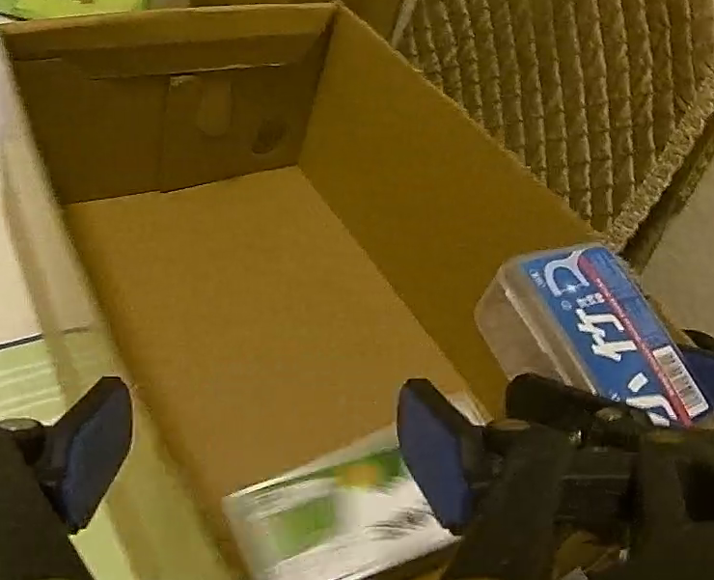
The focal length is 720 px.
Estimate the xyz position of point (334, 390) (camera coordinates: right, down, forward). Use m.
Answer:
(-0.011, 0.053, 0.381)

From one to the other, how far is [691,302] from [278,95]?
55.3cm

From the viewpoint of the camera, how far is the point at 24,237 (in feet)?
1.046

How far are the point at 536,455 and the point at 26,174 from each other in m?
0.249

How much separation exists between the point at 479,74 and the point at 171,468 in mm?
723

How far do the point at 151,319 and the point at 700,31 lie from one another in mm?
547

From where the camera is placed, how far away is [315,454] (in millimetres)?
351

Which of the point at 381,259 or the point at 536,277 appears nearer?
the point at 536,277

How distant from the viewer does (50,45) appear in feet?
1.076

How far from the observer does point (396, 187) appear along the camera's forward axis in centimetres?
41.8

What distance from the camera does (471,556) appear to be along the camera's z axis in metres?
0.073

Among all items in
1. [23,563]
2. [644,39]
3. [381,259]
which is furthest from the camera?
[644,39]

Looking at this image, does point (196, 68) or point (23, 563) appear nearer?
point (23, 563)

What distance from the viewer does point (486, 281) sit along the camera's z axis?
0.371 metres

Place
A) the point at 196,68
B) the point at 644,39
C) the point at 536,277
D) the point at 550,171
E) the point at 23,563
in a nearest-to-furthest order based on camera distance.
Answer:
the point at 23,563, the point at 536,277, the point at 196,68, the point at 644,39, the point at 550,171

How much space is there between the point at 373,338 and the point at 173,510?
23.6 cm

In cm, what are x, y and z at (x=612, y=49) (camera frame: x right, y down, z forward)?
(26.6, -23.7, 67.6)

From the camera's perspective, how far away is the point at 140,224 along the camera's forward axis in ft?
1.379

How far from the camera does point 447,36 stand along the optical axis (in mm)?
833

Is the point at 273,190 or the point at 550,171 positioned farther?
the point at 550,171

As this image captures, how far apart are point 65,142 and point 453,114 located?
0.215 meters

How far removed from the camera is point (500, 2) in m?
0.767

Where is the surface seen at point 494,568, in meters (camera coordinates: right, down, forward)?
(0.015, 0.029, 0.070)
